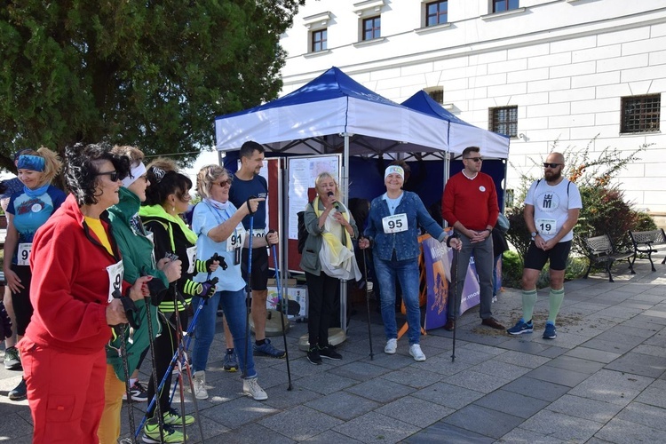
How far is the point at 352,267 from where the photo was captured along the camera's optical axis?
491cm

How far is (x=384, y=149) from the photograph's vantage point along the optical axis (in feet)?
29.4

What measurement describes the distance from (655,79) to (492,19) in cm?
566

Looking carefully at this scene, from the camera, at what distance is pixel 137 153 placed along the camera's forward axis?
2842 millimetres

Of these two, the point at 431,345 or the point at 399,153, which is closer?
the point at 431,345

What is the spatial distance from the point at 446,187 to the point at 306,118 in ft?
5.81

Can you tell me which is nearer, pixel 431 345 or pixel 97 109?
pixel 431 345

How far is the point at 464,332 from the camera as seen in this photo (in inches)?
235

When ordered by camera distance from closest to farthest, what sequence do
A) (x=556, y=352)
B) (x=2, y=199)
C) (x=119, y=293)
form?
1. (x=119, y=293)
2. (x=2, y=199)
3. (x=556, y=352)

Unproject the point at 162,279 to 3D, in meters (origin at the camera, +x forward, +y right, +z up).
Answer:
(2.61, -0.83, -0.28)

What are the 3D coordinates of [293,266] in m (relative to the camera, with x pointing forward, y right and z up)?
(6.42, -0.48, -0.54)

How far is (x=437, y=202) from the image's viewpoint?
840 cm

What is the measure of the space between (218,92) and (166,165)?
590cm

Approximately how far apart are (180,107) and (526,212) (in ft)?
19.5

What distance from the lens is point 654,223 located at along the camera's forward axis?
44.6ft

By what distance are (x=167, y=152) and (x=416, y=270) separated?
19.3 feet

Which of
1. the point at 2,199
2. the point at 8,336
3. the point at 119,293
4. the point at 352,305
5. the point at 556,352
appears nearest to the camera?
the point at 119,293

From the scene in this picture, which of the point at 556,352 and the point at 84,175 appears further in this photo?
the point at 556,352

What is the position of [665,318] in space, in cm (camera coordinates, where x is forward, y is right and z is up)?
(670, 418, -121)

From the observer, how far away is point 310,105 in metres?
5.69

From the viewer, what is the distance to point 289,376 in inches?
164

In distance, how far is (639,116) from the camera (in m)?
16.1

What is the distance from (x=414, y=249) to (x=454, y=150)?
2.59 m
